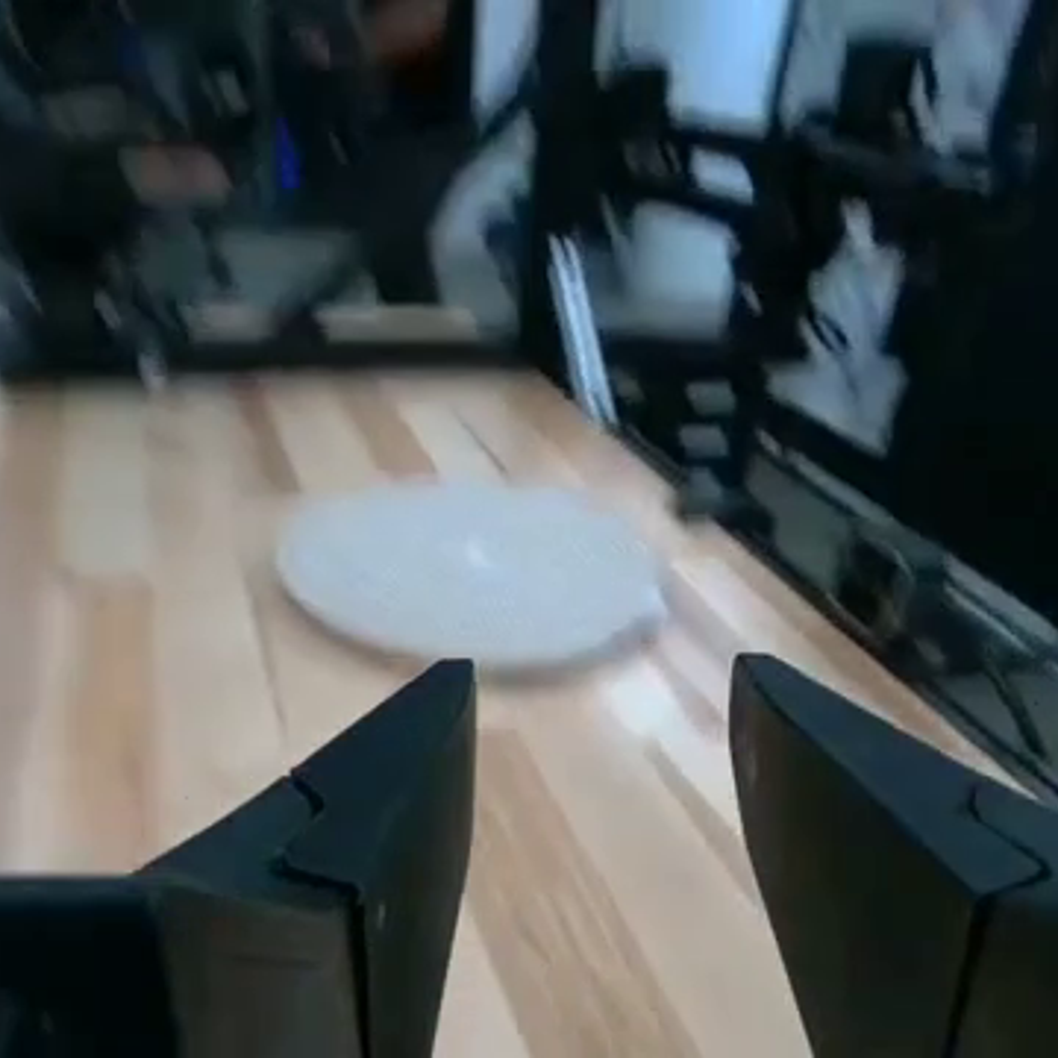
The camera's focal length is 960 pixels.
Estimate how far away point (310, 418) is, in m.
0.661
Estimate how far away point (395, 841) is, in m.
0.067
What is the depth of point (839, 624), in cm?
47.8
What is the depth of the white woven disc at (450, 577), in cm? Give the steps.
Actual size ≈ 18.9 cm
Endpoints: (283, 577), (659, 577)
Apparent size = 659 − 283 = 376 px
Depth = focal length × actual size ÷ apparent size = 960 × 18.9 ÷ 376 = 48.3 cm
